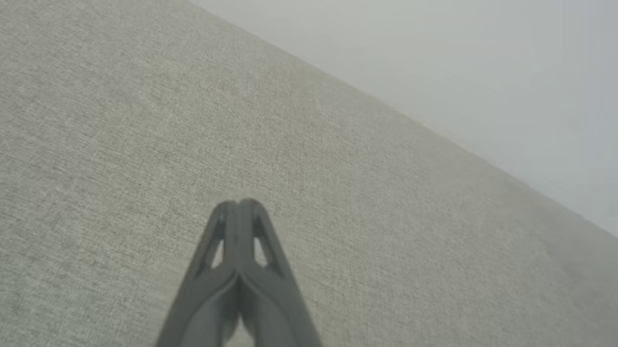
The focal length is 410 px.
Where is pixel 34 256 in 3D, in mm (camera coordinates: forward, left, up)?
(160, 116, -35)

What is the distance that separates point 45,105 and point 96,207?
73 mm

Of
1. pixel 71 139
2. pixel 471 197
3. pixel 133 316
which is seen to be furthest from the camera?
pixel 471 197

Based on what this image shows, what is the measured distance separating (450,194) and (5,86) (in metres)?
0.354

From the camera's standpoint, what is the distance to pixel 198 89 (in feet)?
0.978

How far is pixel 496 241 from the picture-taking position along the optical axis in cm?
37.3

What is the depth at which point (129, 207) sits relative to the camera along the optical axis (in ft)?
0.653

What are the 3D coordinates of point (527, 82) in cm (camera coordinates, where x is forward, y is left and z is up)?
(69.0, -34.5, 14.4)

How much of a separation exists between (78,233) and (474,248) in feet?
0.964

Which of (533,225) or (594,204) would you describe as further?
(594,204)

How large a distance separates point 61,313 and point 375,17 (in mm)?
595

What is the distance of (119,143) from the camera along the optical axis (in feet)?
0.730

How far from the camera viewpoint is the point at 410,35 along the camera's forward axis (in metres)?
0.649

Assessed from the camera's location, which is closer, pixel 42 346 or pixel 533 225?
pixel 42 346

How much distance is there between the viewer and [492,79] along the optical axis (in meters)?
0.689

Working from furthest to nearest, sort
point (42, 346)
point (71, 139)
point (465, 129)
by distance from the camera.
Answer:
1. point (465, 129)
2. point (71, 139)
3. point (42, 346)

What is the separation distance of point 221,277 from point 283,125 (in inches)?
9.98

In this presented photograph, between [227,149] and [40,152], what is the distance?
0.111 meters

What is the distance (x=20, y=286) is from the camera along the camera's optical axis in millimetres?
150

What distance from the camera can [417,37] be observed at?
65.1cm

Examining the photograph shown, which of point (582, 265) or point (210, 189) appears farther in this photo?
point (582, 265)

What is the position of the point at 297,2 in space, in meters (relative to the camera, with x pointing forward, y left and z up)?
(0.622, 0.017, 0.256)

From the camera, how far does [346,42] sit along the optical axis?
657 mm
